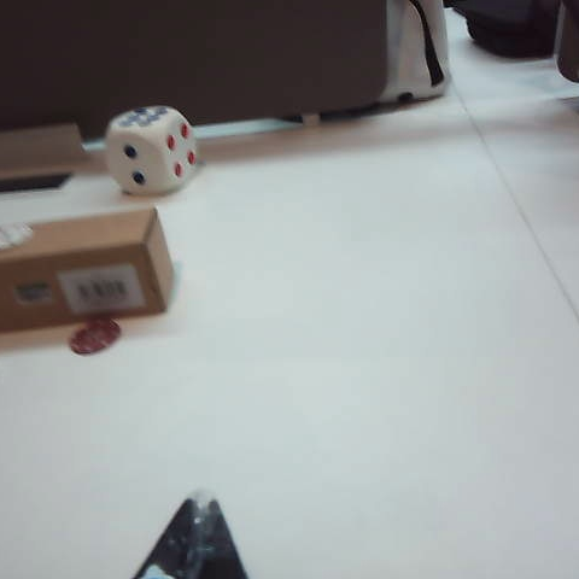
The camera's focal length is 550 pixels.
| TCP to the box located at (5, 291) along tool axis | 12 inches. |
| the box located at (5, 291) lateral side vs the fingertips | Left. |
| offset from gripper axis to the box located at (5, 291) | Left 7 inches, then down 6 inches. |
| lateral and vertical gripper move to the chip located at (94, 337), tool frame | Left 5 inches, then down 7 inches. |
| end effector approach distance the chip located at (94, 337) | 11 inches. |
